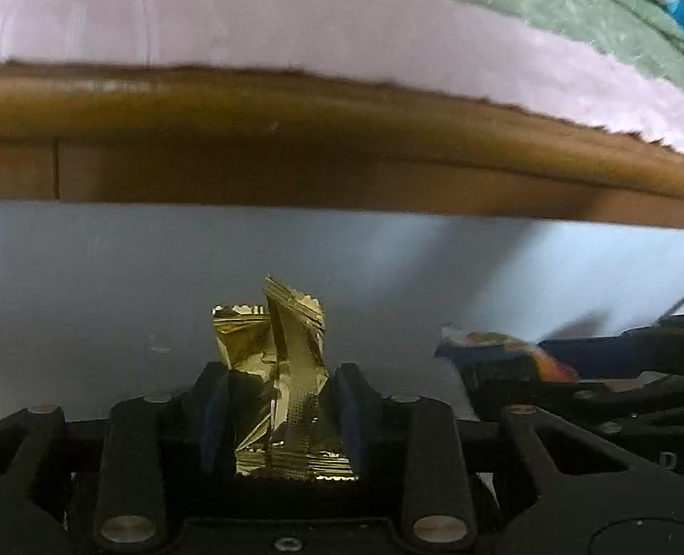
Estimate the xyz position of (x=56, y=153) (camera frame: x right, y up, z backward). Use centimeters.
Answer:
(-9.3, 4.0, -15.3)

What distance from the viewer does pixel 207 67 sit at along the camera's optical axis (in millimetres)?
142

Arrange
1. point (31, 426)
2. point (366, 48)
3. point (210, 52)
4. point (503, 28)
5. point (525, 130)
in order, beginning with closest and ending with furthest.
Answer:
point (31, 426)
point (210, 52)
point (366, 48)
point (525, 130)
point (503, 28)

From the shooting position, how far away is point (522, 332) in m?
0.501

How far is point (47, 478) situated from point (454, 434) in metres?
0.066

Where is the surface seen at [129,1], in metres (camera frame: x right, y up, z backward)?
(-0.066, 0.088, -0.143)

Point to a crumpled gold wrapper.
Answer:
[283, 367]

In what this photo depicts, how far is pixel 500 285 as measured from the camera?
1.281ft

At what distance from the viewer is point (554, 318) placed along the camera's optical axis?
0.494m

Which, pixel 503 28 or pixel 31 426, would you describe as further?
pixel 503 28

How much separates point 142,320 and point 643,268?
0.464m

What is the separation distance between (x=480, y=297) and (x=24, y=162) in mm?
326

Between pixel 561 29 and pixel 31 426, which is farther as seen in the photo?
pixel 561 29

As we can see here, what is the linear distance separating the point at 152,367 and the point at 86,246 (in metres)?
0.134

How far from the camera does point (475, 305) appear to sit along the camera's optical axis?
1.329 ft

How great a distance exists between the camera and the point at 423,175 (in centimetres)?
21.9

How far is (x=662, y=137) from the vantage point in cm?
25.4

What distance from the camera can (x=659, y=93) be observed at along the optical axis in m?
0.310
